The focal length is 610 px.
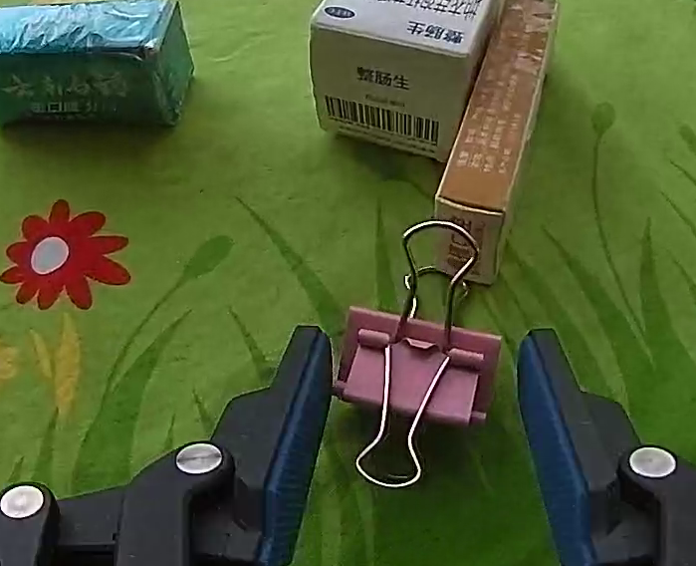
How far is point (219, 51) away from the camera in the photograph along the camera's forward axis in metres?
0.19

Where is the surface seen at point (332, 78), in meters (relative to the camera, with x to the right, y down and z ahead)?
(-0.005, -0.050, 0.147)

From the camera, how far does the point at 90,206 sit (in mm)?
163

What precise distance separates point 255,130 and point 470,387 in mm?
99

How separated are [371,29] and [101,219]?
0.294 ft

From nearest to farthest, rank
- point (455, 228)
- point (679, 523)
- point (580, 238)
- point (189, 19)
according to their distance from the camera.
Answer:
point (679, 523)
point (455, 228)
point (580, 238)
point (189, 19)

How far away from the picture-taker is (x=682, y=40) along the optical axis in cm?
18.7

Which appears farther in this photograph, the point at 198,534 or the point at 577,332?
the point at 577,332

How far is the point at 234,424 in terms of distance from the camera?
0.306 ft

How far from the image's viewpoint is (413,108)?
0.478ft

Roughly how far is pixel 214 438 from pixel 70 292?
0.270ft

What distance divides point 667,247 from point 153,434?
5.46 inches

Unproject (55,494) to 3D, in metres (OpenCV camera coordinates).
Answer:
(-0.070, 0.052, 0.129)

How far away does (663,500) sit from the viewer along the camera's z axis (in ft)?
0.23

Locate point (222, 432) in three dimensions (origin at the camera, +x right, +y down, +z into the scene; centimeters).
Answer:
(-1.9, 2.3, 9.2)

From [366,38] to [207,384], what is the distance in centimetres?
8.8

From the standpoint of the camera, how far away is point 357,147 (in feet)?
0.55

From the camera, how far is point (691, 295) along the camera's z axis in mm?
143

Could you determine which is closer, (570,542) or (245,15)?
(570,542)

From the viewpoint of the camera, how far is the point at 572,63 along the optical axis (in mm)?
181

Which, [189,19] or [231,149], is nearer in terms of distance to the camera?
[231,149]

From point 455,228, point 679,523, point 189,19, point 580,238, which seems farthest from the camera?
point 189,19

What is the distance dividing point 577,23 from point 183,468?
0.19m
